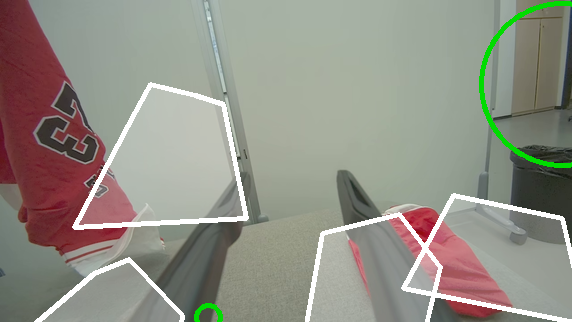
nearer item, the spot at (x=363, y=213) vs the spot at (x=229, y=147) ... The spot at (x=363, y=213).
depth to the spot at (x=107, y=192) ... 0.347 metres.
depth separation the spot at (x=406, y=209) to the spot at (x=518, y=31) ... 1.963 metres.
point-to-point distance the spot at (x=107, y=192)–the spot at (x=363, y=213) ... 0.413 metres.
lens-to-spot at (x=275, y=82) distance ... 0.740 metres.
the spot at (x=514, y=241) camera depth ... 0.823 metres.
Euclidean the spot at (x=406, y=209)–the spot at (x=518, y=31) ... 3.534 metres.
